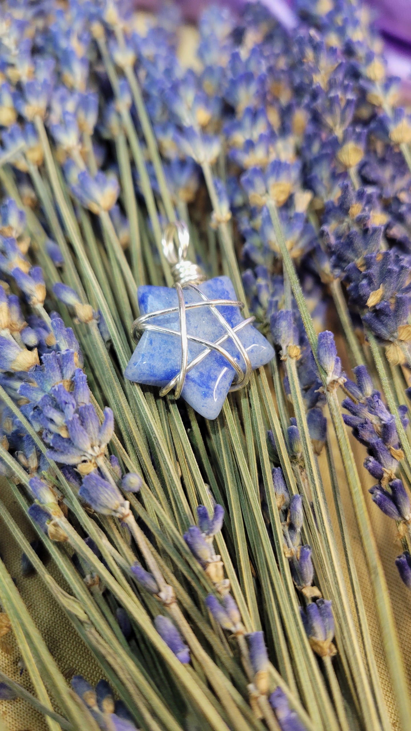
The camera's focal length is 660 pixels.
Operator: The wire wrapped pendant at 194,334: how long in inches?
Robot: Best guess, 1.1 inches.
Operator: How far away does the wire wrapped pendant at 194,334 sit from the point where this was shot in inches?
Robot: Somewhere near 3.8 inches.
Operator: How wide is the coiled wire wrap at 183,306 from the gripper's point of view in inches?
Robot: I'd put it at 0.7 inches.
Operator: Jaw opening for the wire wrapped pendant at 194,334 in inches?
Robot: Somewhere near 0.7 inches.
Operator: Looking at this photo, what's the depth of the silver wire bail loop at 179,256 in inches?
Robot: The silver wire bail loop at 179,256 sits about 4.3 inches away.
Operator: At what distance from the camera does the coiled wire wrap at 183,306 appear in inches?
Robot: The camera is 3.8 inches from the coiled wire wrap at 183,306.
